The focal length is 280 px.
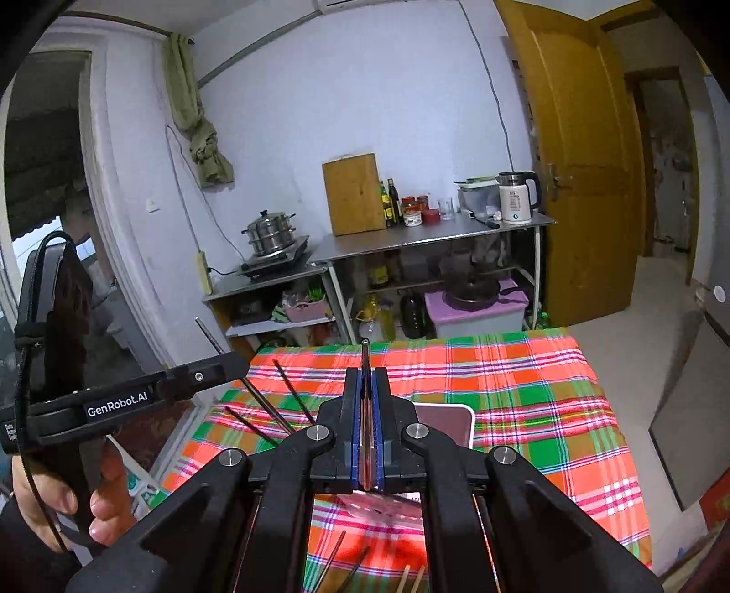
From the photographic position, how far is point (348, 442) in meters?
0.075

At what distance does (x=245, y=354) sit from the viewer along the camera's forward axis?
164.0 centimetres

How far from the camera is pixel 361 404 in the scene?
0.096 m

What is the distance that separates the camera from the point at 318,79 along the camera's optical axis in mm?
1232

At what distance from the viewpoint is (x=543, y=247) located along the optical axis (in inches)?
49.96

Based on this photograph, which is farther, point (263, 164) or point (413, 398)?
point (263, 164)

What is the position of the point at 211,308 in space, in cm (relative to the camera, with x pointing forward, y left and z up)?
(142.4, 85.1, -1.1)

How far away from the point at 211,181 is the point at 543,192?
6.219 feet

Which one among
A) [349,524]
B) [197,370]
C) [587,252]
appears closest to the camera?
[197,370]

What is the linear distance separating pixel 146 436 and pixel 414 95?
272.4 cm

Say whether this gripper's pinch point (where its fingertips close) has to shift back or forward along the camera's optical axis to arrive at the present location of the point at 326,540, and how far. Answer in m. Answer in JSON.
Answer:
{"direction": "forward", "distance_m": 0.130}

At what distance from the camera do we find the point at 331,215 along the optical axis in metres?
1.599

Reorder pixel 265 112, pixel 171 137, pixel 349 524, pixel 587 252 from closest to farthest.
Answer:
1. pixel 349 524
2. pixel 171 137
3. pixel 587 252
4. pixel 265 112

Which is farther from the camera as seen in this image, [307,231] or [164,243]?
[307,231]

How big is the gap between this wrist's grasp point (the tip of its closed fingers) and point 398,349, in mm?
470

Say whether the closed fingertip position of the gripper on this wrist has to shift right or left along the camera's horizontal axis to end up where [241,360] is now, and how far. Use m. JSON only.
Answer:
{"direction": "left", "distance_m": 0.083}

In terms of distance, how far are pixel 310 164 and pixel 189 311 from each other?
107.5 cm

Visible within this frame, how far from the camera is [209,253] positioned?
4.723ft

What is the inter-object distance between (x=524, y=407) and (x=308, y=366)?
0.448m

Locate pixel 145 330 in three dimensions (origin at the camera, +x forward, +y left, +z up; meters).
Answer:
(1.129, 1.126, -0.123)

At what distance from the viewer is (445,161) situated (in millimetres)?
1404

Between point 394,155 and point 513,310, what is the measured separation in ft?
3.471

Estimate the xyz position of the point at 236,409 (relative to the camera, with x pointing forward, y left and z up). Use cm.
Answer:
(51.2, 26.1, -21.3)

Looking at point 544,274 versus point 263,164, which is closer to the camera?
point 544,274

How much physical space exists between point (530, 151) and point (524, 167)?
12.6 cm

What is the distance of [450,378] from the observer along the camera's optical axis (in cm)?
47.5

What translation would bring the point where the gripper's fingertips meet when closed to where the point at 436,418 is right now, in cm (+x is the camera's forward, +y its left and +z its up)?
(13.6, -7.4, -7.8)
